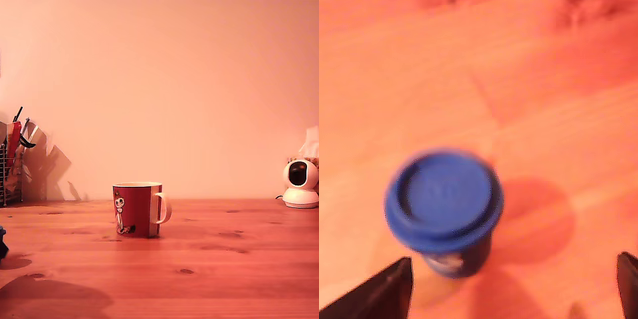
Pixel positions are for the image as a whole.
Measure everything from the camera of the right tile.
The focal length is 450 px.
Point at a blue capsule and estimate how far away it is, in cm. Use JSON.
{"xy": [445, 209], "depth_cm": 13.1}
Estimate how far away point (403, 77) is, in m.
0.223
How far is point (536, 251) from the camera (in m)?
0.167
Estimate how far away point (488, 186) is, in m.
0.134
